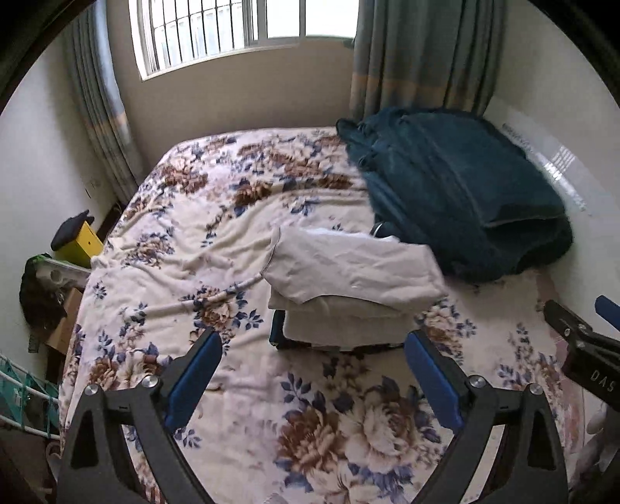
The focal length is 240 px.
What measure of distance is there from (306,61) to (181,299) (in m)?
1.461

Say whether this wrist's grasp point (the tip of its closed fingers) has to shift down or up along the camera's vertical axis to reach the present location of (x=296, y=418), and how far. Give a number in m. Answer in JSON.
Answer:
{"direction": "down", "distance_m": 0.277}

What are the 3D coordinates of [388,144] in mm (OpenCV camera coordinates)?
(312, -469, 851)

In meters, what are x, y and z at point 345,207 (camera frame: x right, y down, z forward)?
(0.121, -0.185, 0.844)

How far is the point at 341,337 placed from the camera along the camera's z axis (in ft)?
1.352

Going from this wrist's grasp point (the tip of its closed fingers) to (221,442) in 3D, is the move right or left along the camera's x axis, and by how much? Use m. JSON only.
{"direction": "left", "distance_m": 0.181}

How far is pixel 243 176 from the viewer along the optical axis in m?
0.970

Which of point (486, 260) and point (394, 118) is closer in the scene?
point (486, 260)

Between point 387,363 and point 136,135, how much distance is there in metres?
2.144

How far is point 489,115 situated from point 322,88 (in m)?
1.089

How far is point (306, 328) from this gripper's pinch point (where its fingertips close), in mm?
290

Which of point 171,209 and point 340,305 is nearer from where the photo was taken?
point 340,305

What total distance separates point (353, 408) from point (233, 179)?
954 millimetres

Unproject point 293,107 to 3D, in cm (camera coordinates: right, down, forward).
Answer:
(-12.4, -100.1, 133.3)

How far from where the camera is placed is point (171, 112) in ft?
4.042

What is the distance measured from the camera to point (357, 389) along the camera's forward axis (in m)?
0.422

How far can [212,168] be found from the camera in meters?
1.025

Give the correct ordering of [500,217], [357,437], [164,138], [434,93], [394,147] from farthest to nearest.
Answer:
[164,138] → [434,93] → [394,147] → [500,217] → [357,437]

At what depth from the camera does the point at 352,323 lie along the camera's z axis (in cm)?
40.3

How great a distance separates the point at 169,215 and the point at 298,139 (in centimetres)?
79.9

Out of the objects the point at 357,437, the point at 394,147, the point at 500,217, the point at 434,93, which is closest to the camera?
the point at 357,437

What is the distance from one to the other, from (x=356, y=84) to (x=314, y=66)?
289 mm

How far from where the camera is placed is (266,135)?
1.229 meters

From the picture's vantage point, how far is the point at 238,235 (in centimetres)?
71.7

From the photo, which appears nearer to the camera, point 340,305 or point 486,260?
point 340,305

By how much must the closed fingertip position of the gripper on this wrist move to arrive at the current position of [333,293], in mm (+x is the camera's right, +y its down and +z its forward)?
(34, 21, 247)

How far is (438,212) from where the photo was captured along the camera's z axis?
57.8 centimetres
